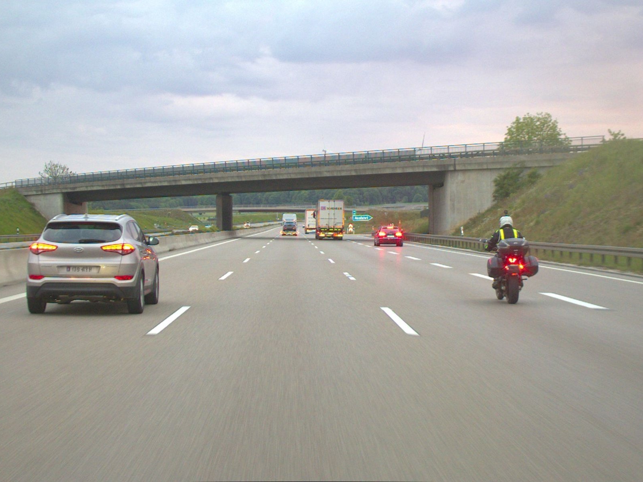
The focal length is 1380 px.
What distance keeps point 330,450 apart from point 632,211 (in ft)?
205

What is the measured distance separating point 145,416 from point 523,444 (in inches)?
126

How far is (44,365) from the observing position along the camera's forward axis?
15120 millimetres

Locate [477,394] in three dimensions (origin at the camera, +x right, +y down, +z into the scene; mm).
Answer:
(1439, 1409, 12758)

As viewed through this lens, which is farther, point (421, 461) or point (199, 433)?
point (199, 433)

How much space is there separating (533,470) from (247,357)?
7.68 metres

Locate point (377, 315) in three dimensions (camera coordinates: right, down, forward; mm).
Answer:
(958, 1273, 23714)

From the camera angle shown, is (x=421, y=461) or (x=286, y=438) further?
(x=286, y=438)

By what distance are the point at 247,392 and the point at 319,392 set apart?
2.22 ft

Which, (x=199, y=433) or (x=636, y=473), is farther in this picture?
(x=199, y=433)

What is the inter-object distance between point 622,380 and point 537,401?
79.9 inches

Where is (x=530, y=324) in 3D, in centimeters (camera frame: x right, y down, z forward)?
(330, 131, 2174)

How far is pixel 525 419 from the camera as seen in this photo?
1120cm

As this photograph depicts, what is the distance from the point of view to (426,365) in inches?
605

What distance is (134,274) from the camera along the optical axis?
20032 mm

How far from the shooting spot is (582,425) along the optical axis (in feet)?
35.6

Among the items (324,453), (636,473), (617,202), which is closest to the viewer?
(636,473)

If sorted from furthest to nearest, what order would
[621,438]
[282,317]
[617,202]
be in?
[617,202]
[282,317]
[621,438]

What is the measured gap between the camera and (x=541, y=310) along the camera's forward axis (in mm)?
25054

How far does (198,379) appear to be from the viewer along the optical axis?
13.9m

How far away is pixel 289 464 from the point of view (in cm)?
897

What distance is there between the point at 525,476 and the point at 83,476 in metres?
2.76

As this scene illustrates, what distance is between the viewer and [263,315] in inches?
926
